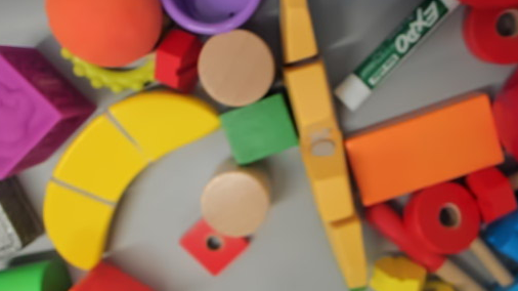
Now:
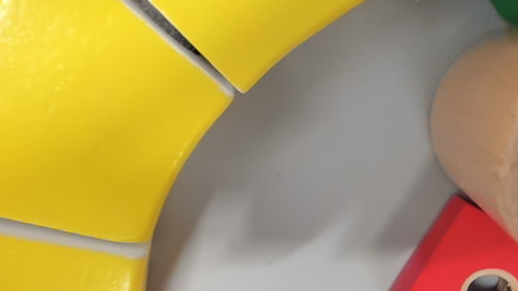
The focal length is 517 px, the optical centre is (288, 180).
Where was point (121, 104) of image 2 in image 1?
[108, 145]
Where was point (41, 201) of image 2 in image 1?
[75, 164]
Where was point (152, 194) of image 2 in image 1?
[108, 172]
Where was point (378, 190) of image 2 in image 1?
[188, 196]
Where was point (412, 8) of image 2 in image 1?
[213, 141]
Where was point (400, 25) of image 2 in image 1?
[208, 145]
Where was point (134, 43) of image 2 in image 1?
[118, 131]
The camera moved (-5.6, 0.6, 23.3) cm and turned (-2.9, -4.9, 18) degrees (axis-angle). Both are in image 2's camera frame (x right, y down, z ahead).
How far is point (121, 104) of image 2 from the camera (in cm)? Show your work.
In image 1: (108, 145)
Lens distortion: small
Corrected for the turn = (108, 145) rotated by (2.9, 4.9, -18) degrees = (149, 170)
Parallax in y = 170 - 104 = 66 px
Pixels from centre = 170 - 180 = -10 px
Depth = (focal length * move down - pixels from centre * move ahead) / parallax = (517 * 0.6 - (-10) * 23.3) / 66 = (310.2 - (-233)) / 66 = 543.2 / 66 = 8.2 cm
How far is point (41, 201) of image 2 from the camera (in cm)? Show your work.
In image 1: (75, 164)
Lens distortion: small
Corrected for the turn = (75, 164) rotated by (2.9, 4.9, -18) degrees = (126, 197)
Parallax in x = 126 - 41 = 85 px
Pixels from centre = 126 - 288 = -162 px
Depth = (focal length * move right - pixels from centre * move ahead) / parallax = (517 * (-5.6) - (-162) * 23.3) / 85 = (-2895.2 - (-3774.6)) / 85 = 879.4 / 85 = 10.3 cm
